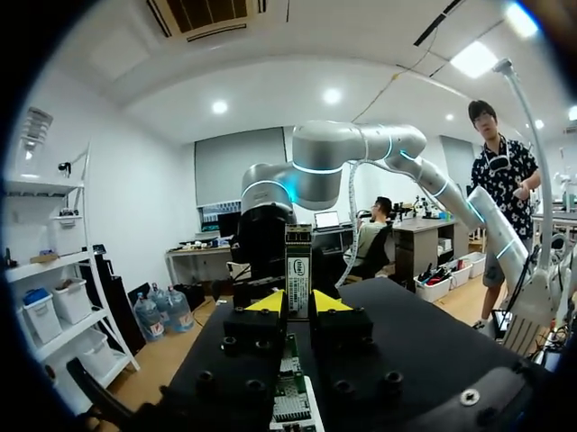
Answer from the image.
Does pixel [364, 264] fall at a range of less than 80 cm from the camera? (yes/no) No
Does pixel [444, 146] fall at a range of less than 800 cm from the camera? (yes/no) Yes
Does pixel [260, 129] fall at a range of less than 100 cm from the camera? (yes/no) No
